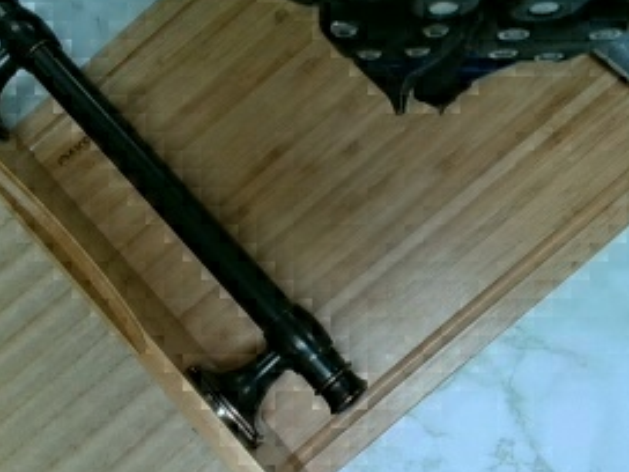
Prompt: What's the distance to the black bar handle seen at [169, 209] from the camera position?
Response: 37.4 centimeters

Prompt: I'm wondering how far the black bar handle seen at [169, 209] is from the spot at [530, 214].
Response: 21.0 centimeters

Prompt: What distance is the spot at [486, 251] from the camera at?
Response: 42.6 centimeters

Prompt: What is the depth value of the spot at [63, 163]?
Response: 44.4 centimeters

